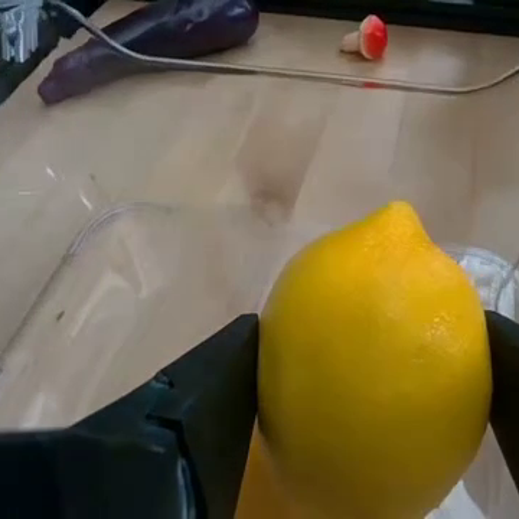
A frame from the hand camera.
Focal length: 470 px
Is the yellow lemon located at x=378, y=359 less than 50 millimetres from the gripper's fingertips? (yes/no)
Yes.
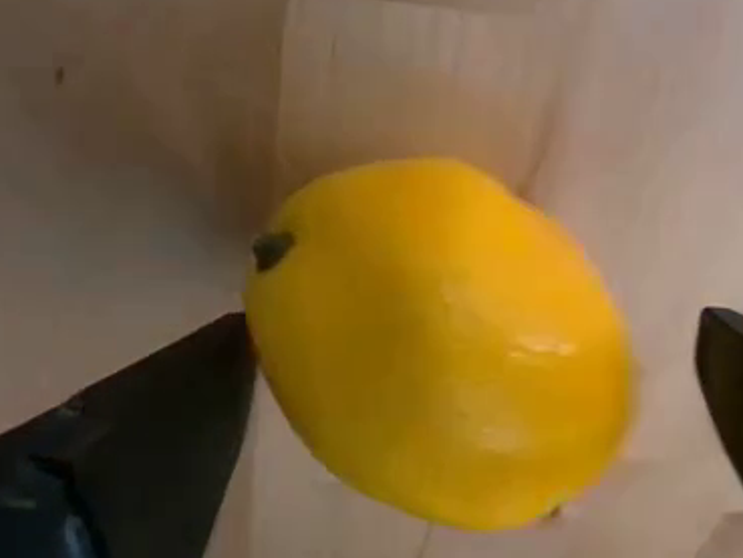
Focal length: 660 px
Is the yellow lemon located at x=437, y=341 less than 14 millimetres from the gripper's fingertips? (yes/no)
No.
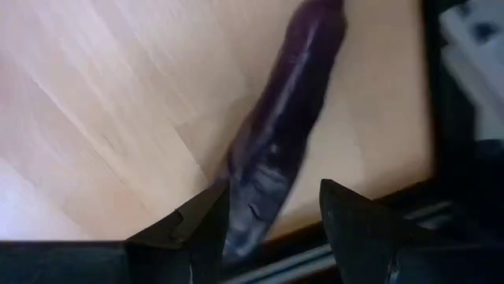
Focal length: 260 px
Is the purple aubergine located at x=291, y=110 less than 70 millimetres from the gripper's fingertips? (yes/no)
Yes.
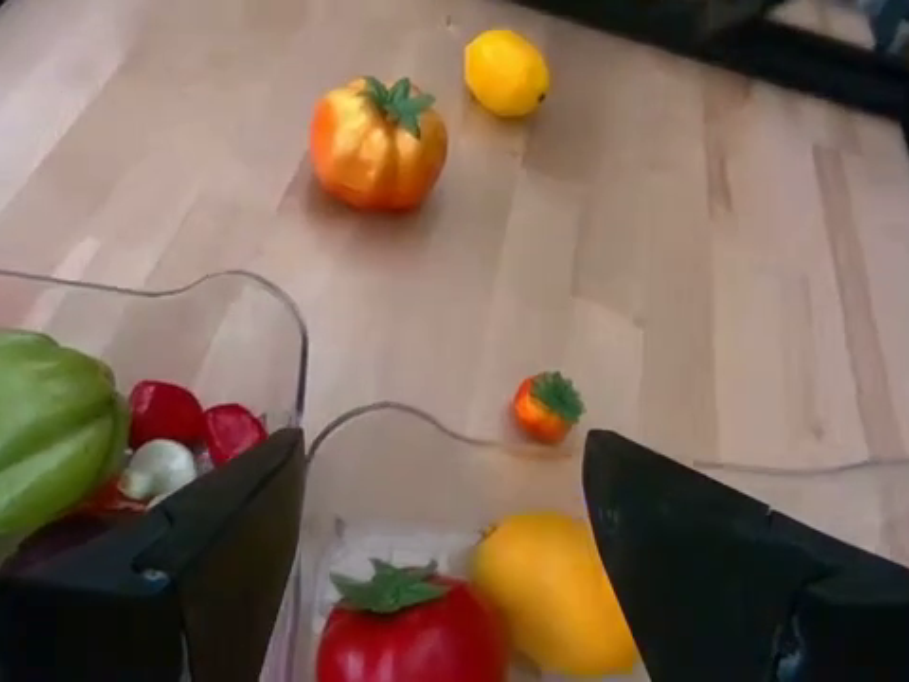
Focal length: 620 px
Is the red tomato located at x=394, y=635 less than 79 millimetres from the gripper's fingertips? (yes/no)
No.
